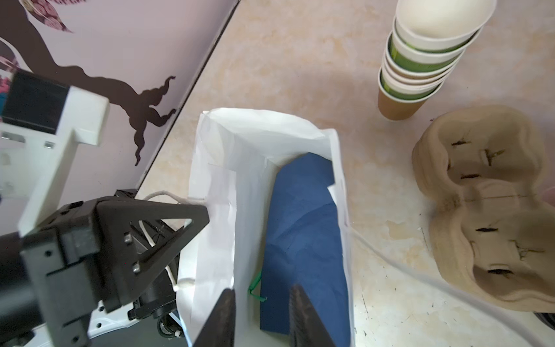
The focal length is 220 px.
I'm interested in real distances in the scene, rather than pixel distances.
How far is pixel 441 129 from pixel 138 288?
0.371 metres

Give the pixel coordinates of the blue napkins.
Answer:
(303,230)

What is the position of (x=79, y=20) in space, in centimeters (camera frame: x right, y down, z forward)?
(-36.6, -26.5, 37.7)

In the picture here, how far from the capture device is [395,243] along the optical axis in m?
0.381

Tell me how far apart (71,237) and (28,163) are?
0.058m

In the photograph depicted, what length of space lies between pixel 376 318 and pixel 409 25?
383mm

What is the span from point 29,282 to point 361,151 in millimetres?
443

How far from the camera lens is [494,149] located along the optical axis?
30.6 centimetres

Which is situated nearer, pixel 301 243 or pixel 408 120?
pixel 301 243

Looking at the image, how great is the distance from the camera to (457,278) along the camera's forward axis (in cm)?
27.3

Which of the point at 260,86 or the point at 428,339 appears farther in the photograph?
the point at 260,86

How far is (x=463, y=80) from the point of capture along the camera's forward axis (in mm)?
416

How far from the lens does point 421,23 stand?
0.251 metres

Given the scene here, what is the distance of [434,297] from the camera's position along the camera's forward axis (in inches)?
13.87

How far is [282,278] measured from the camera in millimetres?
256

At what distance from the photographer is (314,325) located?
71 mm

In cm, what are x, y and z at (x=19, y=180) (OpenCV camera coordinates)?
(-15.8, 0.4, 12.3)

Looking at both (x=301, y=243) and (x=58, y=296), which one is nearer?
(x=58, y=296)
